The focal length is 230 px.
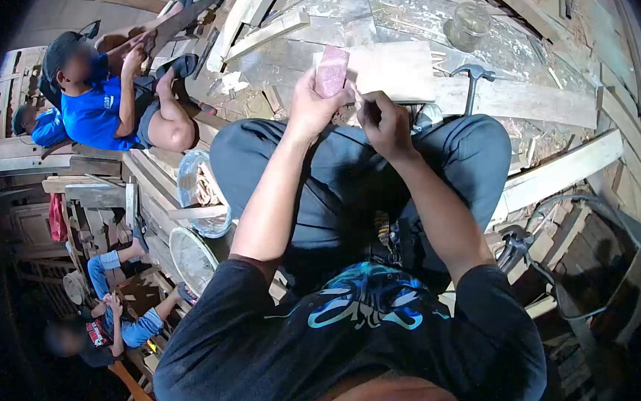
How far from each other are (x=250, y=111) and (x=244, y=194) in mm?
540

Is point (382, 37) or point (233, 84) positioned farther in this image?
point (233, 84)

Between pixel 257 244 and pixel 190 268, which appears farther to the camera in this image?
pixel 190 268

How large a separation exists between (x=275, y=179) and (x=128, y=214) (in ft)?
6.363

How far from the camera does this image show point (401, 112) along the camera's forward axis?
0.303 metres

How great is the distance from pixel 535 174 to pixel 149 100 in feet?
4.851

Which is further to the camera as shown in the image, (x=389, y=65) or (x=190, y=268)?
(x=190, y=268)

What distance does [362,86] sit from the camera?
44.4 centimetres

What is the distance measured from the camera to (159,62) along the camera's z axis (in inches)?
40.24

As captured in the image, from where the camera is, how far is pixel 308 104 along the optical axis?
11.90 inches

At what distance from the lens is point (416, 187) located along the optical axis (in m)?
0.352

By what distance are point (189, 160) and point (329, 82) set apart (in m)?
0.499

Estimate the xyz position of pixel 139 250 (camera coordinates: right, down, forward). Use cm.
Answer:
(-141.0, 40.8, 133.1)

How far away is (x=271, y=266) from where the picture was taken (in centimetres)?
36.9

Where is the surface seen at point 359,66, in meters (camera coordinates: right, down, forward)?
(0.084, -0.297, 0.440)

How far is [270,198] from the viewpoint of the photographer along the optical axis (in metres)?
0.338

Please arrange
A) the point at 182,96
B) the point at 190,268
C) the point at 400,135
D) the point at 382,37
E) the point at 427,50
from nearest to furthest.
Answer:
the point at 400,135, the point at 427,50, the point at 382,37, the point at 190,268, the point at 182,96

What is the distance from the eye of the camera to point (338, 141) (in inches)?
18.51

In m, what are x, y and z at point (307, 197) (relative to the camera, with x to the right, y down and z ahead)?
(-0.025, -0.005, 0.423)

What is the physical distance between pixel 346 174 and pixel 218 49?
77.3cm

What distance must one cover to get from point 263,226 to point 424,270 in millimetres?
312

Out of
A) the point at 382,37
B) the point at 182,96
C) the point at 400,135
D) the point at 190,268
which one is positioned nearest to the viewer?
the point at 400,135

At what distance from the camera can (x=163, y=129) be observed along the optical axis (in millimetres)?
644
